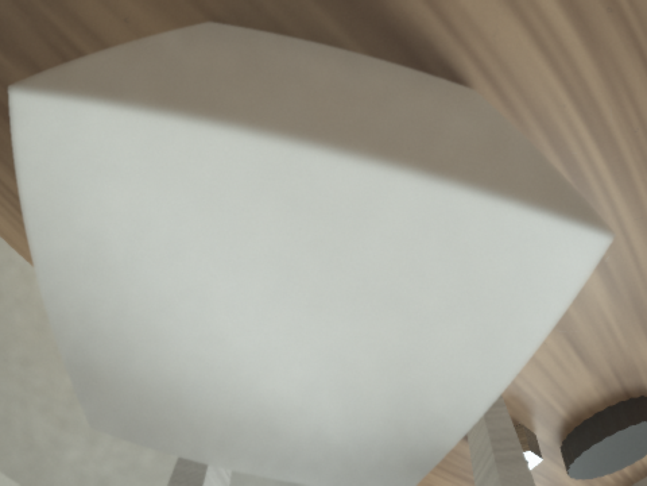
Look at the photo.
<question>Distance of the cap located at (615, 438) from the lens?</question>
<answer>Its depth is about 133 millimetres.</answer>
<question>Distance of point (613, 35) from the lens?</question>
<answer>Its depth is about 67 millimetres.</answer>
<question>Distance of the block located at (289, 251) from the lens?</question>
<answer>Its depth is about 35 millimetres.</answer>
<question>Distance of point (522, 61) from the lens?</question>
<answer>Its depth is about 74 millimetres.</answer>
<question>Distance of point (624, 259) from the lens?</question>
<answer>Its depth is about 99 millimetres.</answer>
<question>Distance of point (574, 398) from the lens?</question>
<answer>Its depth is about 137 millimetres.</answer>
